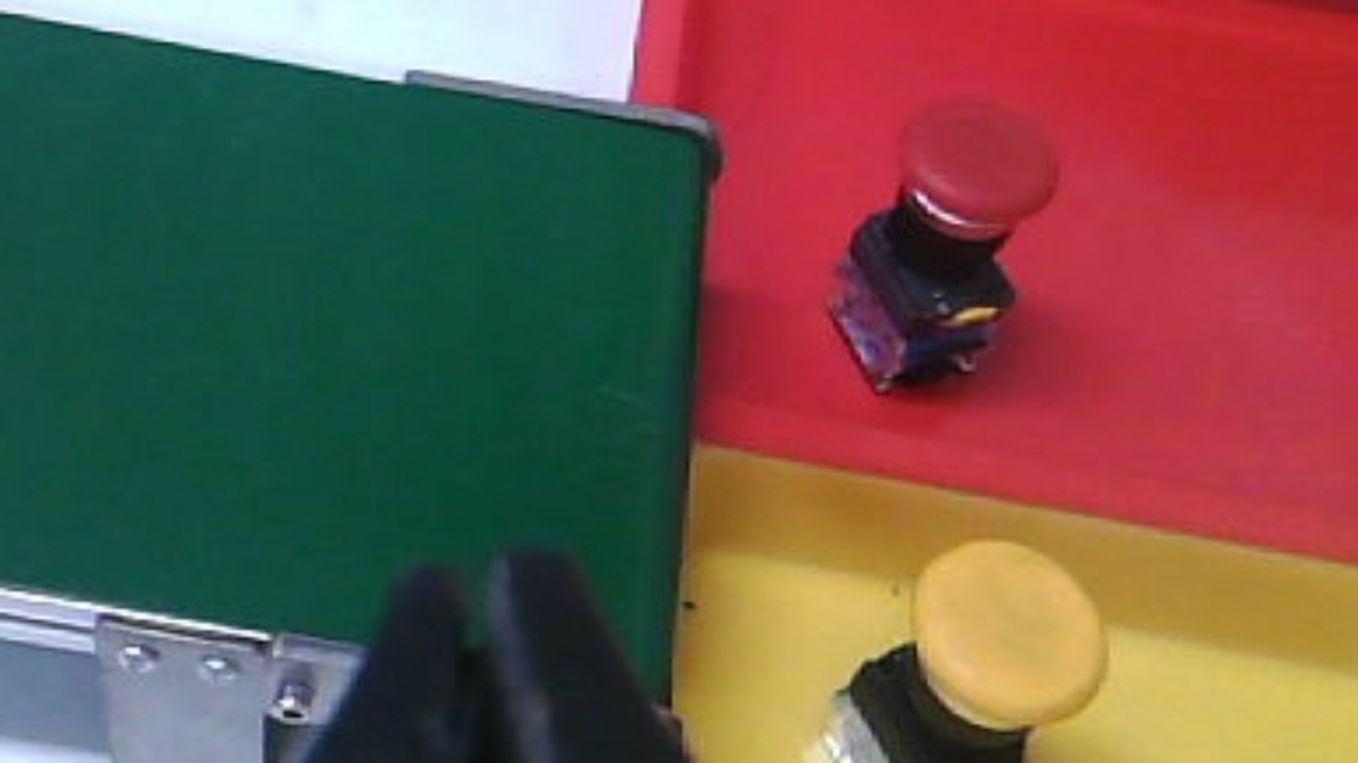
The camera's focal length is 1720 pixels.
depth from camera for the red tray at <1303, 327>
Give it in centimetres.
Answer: 48.8 centimetres from the camera.
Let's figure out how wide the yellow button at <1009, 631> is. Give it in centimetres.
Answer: That'd be about 3.6 centimetres.
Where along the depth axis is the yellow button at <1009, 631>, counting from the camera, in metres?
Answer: 0.336 metres.
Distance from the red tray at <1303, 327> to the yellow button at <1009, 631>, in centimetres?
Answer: It comes to 20.6 centimetres.
